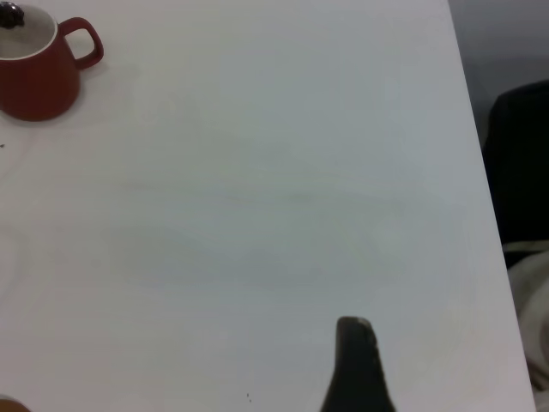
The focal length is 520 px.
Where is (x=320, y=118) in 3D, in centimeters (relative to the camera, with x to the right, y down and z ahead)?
(5.8, -10.6, 59.9)

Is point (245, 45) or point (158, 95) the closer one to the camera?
point (158, 95)

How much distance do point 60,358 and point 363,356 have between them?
403mm

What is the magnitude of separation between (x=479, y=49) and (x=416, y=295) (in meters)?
0.507

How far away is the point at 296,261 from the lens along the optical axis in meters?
0.507

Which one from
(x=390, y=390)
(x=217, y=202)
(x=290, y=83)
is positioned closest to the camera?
(x=390, y=390)

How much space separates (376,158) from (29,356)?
390mm

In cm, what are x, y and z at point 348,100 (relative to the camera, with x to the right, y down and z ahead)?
(9.3, -12.9, 61.6)

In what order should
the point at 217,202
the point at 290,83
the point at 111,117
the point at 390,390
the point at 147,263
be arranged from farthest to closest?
the point at 290,83
the point at 111,117
the point at 217,202
the point at 147,263
the point at 390,390

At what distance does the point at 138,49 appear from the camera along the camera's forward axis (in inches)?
24.71

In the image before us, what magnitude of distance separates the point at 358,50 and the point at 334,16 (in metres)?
0.064

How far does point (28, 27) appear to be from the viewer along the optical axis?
1.697 feet

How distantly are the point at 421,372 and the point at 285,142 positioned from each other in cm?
27.2

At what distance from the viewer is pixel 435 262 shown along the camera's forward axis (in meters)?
0.519

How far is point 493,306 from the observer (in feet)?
1.640

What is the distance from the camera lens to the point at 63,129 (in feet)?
1.839

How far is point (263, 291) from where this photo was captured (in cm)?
48.8

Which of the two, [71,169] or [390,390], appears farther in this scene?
[71,169]

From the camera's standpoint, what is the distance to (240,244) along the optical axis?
20.11 inches

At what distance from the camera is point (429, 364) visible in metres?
0.467

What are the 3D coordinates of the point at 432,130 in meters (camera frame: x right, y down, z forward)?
(0.187, -0.092, 0.603)

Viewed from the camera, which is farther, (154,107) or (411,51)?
(411,51)

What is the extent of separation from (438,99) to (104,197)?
0.401m
